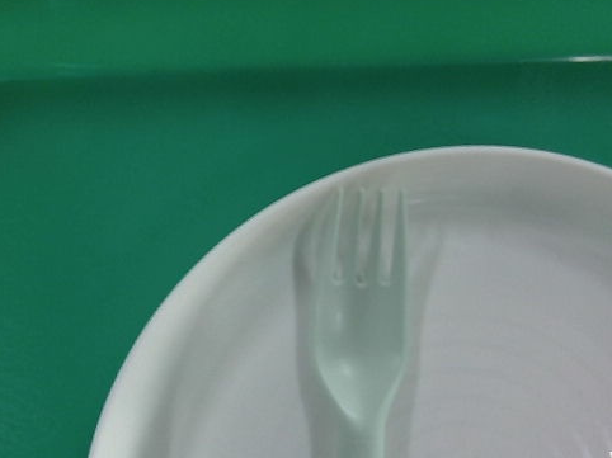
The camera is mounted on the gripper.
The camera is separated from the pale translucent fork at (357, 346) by 15.0cm.
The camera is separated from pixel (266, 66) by 15.9cm.
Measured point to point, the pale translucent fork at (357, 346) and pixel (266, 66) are 7.8cm apart.
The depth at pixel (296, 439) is 15.1cm.
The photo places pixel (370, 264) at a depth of 15.0cm.
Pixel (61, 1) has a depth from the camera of 13.2cm.
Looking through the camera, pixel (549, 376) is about 15.5cm away.
